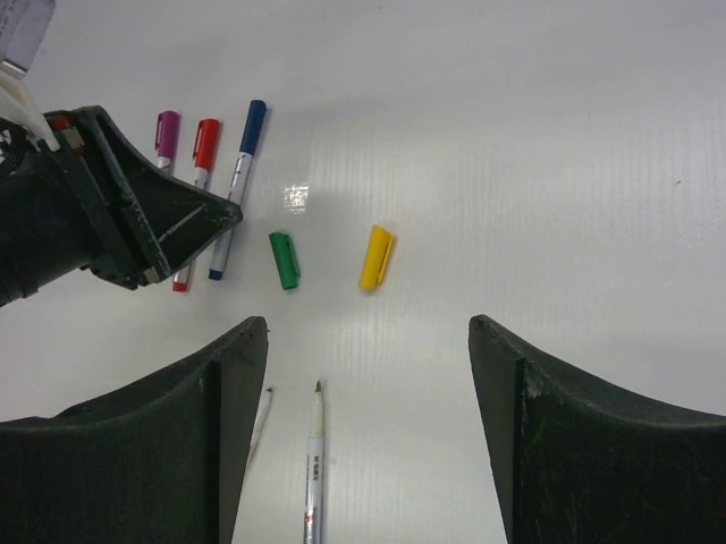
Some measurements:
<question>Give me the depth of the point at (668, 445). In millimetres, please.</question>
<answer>49</answer>
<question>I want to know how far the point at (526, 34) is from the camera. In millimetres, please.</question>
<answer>270</answer>
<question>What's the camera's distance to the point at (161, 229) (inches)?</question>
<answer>10.6</answer>
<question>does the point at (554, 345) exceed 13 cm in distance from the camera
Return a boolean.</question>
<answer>True</answer>
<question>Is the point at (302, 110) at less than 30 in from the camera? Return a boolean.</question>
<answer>True</answer>
